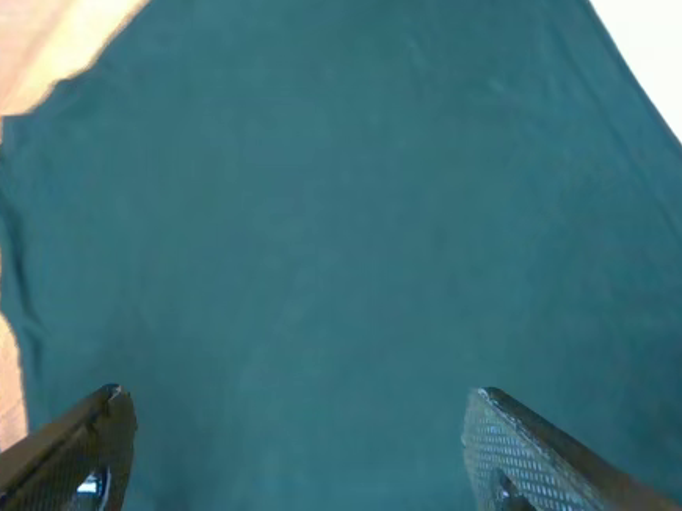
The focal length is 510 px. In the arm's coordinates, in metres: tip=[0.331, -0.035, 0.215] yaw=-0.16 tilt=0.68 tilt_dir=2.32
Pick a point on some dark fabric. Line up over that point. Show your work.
Dark fabric: at (353, 207)
Where the gripper would land: (516, 279)
Gap right in the image: about -0.103 m
Gap up in the image: about 0.040 m
Image right, in the arm's axes = (cos(yaw), sin(yaw)) = (cos(-0.16), sin(-0.16)) = (0.987, -0.159)
Image up, in the arm's axes = (-sin(yaw), cos(yaw)) = (0.159, 0.987)
Move = gap right * image right + gap up * image up = -0.103 * (0.987, -0.159) + 0.040 * (0.159, 0.987) = (-0.095, 0.056) m
Goal = tip + move = (0.331, -0.035) + (-0.095, 0.056) = (0.236, 0.021) m
Length of the move = sqrt((-0.095)^2 + 0.056^2) = 0.110 m
Lined up before the move (within 0.02 m)? 0.110 >= 0.02, so no
